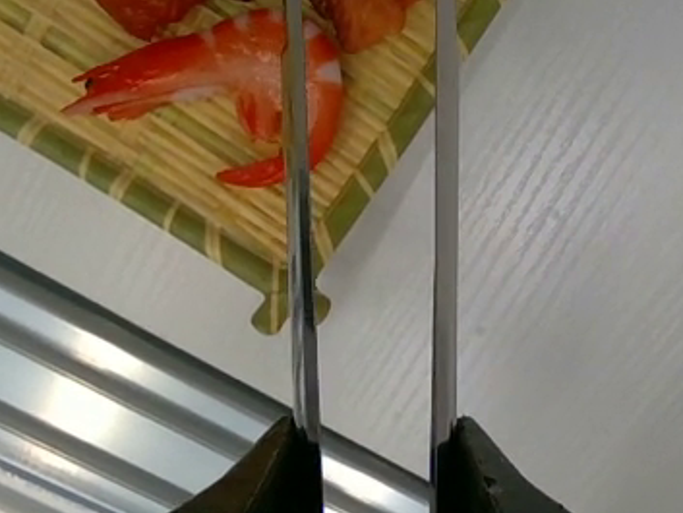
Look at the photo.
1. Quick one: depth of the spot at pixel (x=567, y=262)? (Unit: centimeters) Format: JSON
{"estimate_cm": 24.0}
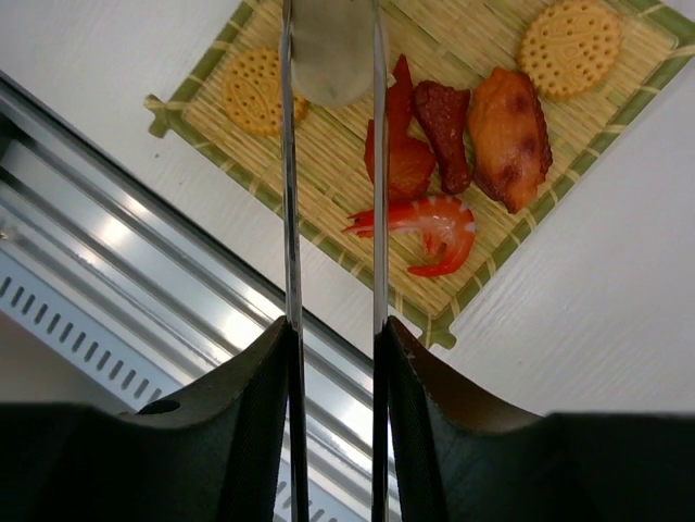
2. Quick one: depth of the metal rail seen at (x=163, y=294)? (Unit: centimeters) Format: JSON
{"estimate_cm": 28.7}
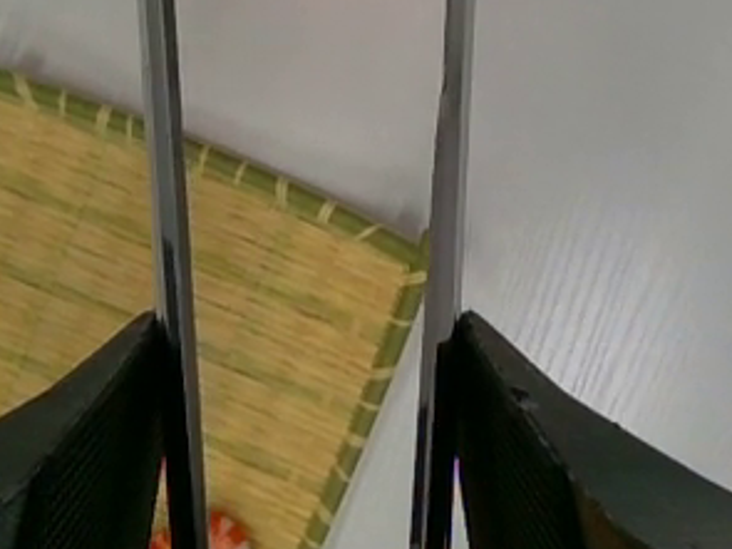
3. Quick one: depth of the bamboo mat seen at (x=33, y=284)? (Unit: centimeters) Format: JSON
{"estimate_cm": 40.2}
